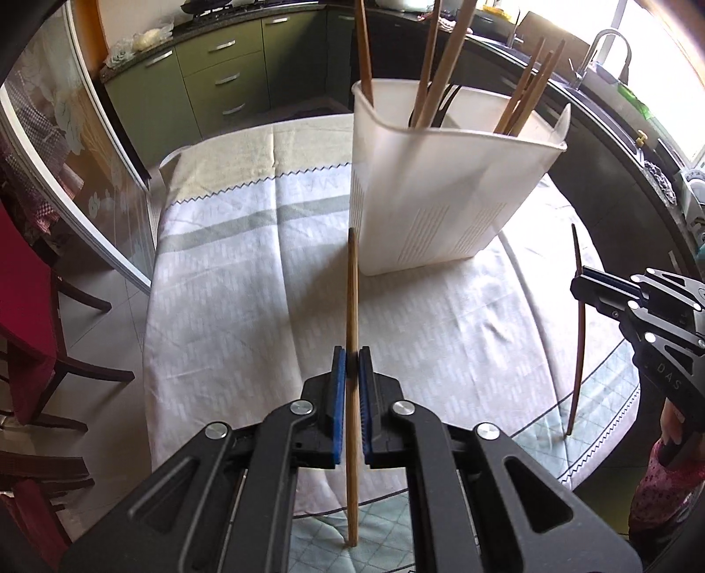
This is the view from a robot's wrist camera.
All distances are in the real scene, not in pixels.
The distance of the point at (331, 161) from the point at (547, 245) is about 30 cm.
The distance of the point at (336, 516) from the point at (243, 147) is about 44 cm.
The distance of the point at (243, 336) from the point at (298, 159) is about 23 cm.
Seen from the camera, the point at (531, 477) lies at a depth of 5 cm.
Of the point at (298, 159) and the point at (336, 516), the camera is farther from the point at (298, 159).
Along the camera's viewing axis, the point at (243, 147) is 32 cm out.
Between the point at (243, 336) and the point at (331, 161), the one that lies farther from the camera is the point at (331, 161).
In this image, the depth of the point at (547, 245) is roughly 28 cm.
